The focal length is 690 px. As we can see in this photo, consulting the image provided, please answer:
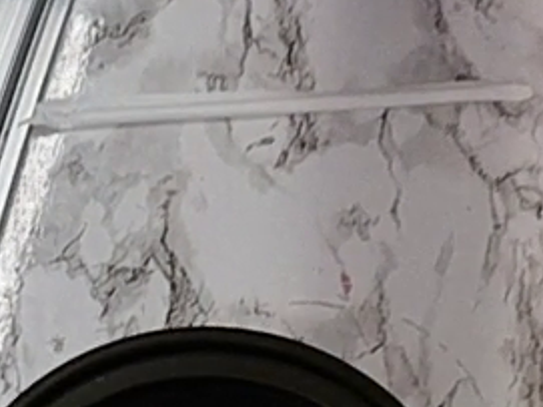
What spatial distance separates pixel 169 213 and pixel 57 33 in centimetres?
10.1

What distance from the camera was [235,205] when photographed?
290mm

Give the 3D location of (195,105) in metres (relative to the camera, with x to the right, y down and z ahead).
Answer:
(-0.033, -0.043, 0.300)

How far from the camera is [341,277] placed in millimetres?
288

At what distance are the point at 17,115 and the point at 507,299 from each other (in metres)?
0.23

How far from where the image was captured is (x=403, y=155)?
0.31 m

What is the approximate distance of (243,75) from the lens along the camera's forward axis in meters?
0.31

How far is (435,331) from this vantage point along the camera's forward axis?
0.29m

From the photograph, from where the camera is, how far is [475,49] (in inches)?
12.84

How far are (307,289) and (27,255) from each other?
0.12 meters

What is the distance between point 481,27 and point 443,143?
6.9cm

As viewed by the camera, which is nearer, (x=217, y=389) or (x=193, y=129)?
(x=217, y=389)

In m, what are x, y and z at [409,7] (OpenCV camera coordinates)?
(0.070, -0.095, 0.327)

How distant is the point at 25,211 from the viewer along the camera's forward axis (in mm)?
278

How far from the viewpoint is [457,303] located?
29.1 centimetres

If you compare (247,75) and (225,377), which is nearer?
(225,377)

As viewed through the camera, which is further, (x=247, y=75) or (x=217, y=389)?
(x=247, y=75)

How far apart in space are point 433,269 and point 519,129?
0.273 feet

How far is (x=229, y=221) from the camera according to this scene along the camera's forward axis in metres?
0.29

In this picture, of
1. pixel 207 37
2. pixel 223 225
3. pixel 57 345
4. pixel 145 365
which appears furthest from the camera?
pixel 207 37

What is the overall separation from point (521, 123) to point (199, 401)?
27.1 centimetres

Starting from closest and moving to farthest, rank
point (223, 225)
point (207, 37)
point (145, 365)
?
point (145, 365) < point (223, 225) < point (207, 37)

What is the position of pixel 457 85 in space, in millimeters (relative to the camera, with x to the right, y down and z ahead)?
(90, -55, 319)
